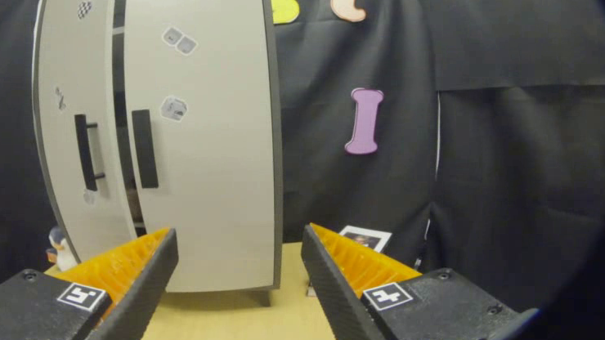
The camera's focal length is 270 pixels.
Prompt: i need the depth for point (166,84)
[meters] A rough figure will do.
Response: 0.36 meters

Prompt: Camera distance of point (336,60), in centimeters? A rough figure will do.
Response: 95 centimeters

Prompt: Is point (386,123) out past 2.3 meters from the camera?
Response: no

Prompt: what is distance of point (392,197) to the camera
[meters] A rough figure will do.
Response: 1.12 meters

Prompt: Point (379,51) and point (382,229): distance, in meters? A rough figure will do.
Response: 0.87 meters

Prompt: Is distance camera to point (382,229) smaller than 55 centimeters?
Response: no

